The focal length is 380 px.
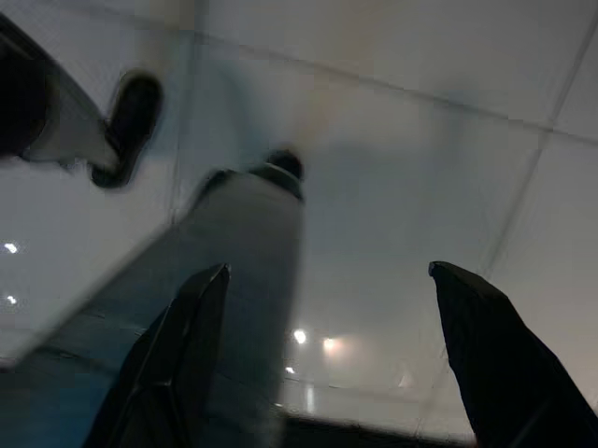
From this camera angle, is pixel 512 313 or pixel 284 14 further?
pixel 284 14

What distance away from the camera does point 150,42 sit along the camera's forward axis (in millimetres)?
543

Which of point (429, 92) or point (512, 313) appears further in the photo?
point (429, 92)

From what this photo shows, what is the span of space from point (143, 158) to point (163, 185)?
0.051 meters

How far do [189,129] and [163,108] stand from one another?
0.047 metres

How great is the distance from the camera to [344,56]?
1.772 feet

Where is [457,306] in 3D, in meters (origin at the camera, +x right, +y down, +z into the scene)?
(0.040, 0.022, 0.096)

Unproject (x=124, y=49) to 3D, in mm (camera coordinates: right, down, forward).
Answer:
(-254, -248, 546)

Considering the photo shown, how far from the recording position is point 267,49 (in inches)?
21.30

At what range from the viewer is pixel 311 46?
0.537m

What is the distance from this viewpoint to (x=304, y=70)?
0.548 meters

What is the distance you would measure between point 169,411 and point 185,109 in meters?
0.560

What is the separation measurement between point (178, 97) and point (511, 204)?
0.551m

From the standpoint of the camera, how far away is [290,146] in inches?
22.80

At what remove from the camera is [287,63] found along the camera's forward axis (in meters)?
0.545

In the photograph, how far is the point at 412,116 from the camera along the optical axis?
22.29 inches

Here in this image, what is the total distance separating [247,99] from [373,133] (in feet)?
0.644

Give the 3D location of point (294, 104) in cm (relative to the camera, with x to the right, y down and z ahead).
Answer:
(-0.7, -17.2, 56.2)

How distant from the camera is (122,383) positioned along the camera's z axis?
7.0 cm

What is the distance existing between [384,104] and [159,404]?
0.555 m
